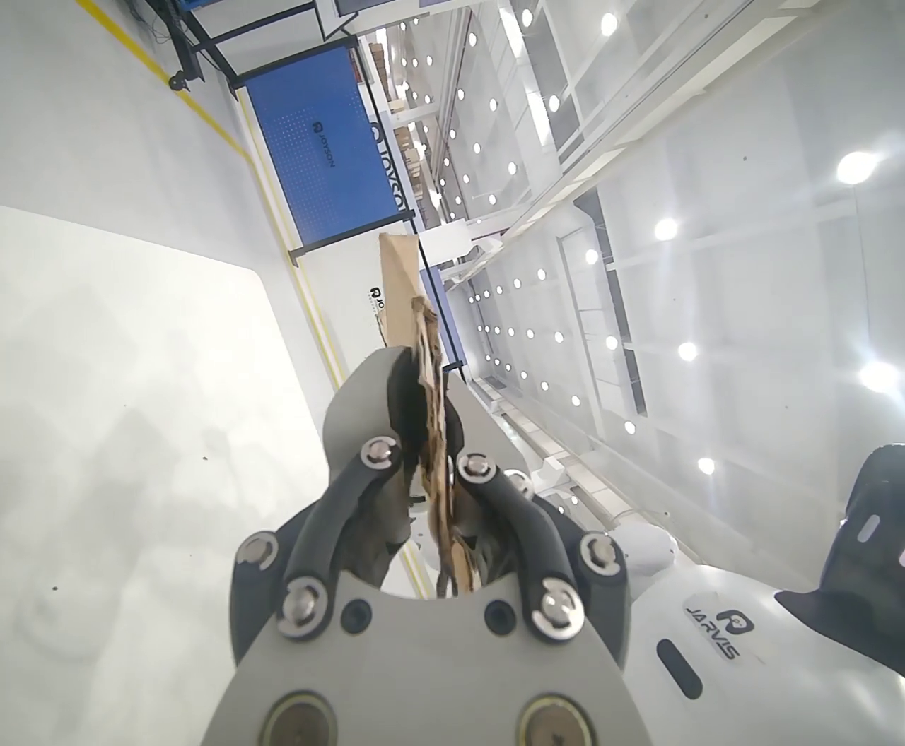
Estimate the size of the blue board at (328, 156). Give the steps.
Physical size ≈ 150.5 cm
Endpoints: (295, 61), (354, 229)
Size in pixels = √((354 − 295)² + (229 − 61)²) = 178 px
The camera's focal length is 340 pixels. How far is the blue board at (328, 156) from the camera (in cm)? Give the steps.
Depth = focal length × physical size ÷ size in pixels = 340 × 150.5 ÷ 178 = 287.5 cm
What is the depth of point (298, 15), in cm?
228.6
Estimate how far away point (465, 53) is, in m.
5.216
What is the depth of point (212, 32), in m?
2.125
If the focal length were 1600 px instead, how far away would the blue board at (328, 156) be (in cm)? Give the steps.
Depth = focal length × physical size ÷ size in pixels = 1600 × 150.5 ÷ 178 = 1352.8 cm
